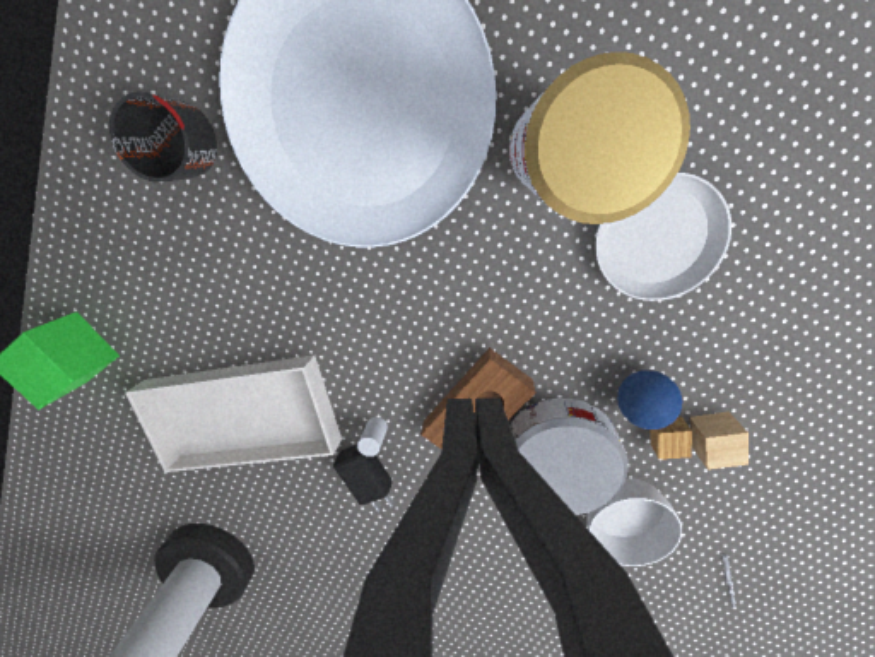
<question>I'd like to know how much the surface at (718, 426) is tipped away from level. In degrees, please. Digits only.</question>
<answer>89</answer>
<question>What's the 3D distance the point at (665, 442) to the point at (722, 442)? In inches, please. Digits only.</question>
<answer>1.3</answer>
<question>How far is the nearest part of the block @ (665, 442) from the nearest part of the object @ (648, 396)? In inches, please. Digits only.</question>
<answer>0.4</answer>
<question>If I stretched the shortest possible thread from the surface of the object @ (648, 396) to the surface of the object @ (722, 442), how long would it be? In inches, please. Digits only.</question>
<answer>1.0</answer>
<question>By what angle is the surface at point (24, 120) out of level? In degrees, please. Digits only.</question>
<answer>90</answer>
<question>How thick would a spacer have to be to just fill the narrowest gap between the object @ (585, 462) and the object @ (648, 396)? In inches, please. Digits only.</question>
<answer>0.5</answer>
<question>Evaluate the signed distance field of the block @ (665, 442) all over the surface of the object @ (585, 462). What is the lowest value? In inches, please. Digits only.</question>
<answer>0.9</answer>
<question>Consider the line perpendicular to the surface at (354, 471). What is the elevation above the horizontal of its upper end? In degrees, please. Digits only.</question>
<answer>89</answer>
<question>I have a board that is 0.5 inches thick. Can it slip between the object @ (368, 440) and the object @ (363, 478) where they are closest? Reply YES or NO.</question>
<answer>NO</answer>
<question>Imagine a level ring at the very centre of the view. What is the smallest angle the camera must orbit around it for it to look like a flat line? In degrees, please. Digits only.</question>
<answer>68</answer>
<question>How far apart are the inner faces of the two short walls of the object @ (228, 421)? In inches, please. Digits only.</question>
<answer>5.8</answer>
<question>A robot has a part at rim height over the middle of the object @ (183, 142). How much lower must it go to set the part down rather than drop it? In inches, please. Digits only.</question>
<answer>1.1</answer>
